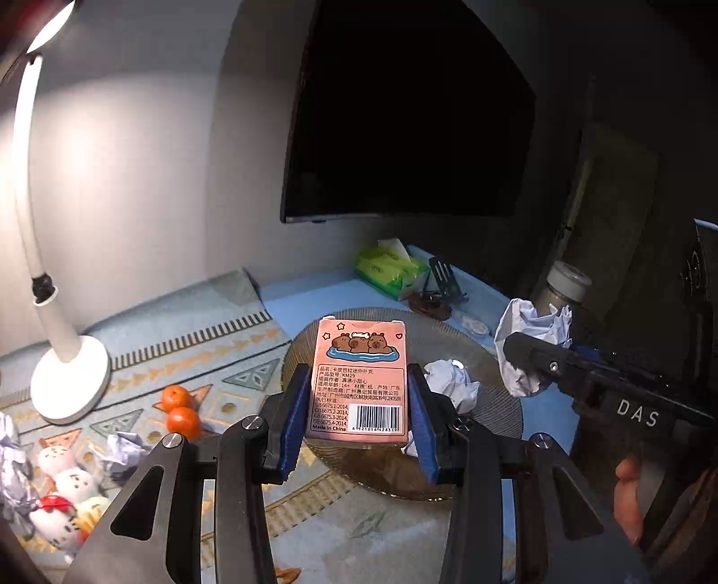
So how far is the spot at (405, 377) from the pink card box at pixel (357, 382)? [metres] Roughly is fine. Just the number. 0.02
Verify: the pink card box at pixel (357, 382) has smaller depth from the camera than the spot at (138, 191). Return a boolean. True
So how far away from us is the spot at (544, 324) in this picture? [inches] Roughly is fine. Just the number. 6
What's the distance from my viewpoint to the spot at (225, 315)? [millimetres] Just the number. 418
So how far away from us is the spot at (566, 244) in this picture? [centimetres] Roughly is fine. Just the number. 250
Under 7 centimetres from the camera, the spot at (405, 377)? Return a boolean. False
